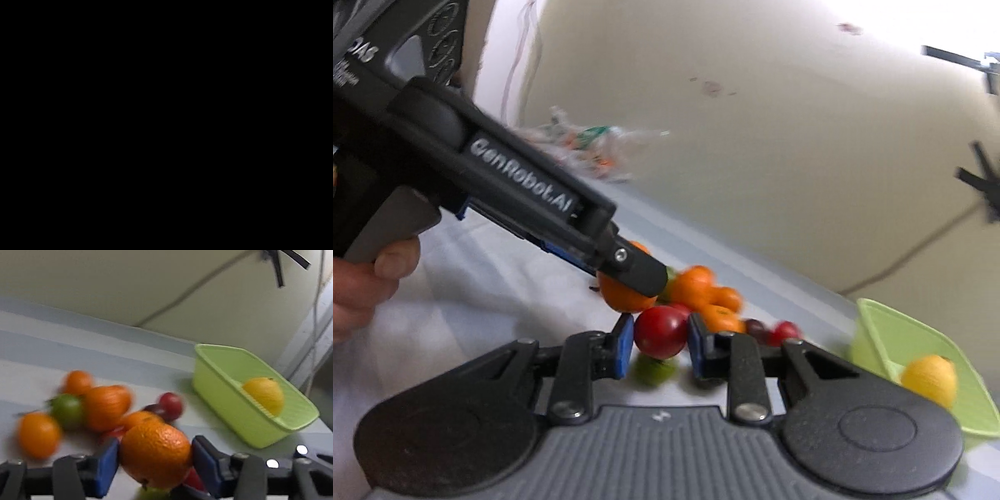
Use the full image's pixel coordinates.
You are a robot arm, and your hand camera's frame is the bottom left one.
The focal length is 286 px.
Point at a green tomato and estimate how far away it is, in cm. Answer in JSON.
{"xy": [67, 409], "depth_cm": 21.1}
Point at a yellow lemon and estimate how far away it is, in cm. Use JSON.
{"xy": [264, 395], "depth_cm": 34.8}
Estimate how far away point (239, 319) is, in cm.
59.2
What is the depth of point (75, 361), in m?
0.31
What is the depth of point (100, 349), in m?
0.37
